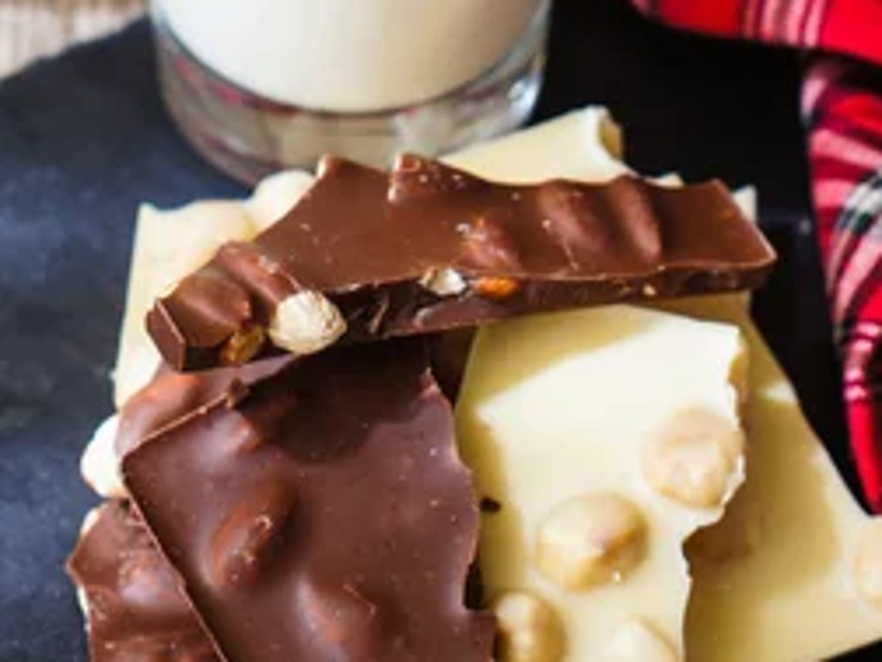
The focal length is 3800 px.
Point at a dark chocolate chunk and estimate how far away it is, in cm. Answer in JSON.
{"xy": [449, 260], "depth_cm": 51.1}
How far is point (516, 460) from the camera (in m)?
0.516
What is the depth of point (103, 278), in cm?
56.8
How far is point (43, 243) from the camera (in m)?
0.572
